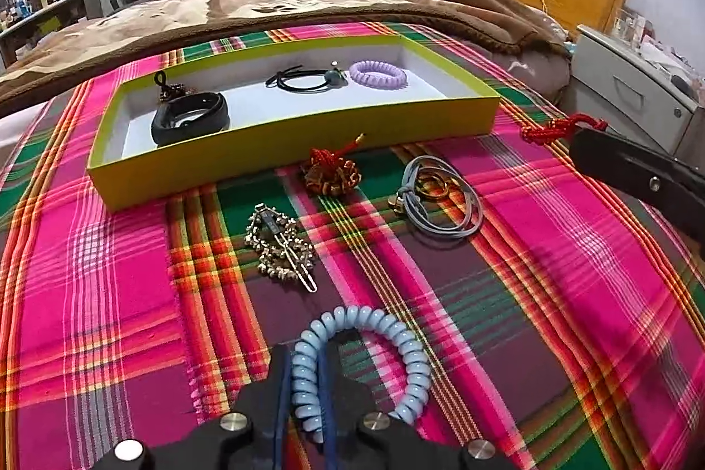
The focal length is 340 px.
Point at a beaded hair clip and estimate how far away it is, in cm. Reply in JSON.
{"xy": [280, 245], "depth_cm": 15.8}
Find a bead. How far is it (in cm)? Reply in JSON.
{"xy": [303, 78], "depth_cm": 27.4}
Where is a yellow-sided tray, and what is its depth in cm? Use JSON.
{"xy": [197, 179], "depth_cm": 18.4}
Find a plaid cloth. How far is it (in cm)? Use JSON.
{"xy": [86, 329], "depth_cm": 13.6}
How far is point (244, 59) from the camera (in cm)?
26.5
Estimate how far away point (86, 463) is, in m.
0.099
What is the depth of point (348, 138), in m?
0.193
